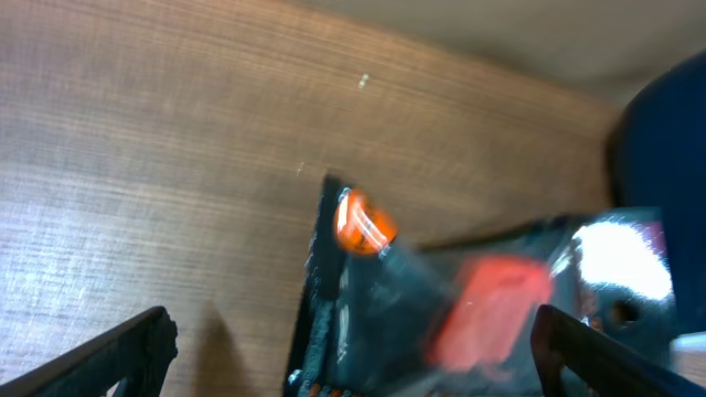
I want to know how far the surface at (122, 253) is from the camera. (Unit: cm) Roughly 12.0 centimetres.
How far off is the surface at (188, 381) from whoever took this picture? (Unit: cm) Roughly 11.3 centimetres.
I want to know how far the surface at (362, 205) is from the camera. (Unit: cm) It's roughly 11.8 centimetres from the lens.
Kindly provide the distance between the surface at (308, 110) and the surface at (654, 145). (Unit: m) Around 0.144 metres, point to point.
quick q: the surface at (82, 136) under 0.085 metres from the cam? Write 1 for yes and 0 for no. 0
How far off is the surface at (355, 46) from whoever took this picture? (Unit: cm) 17.0 centimetres from the camera.
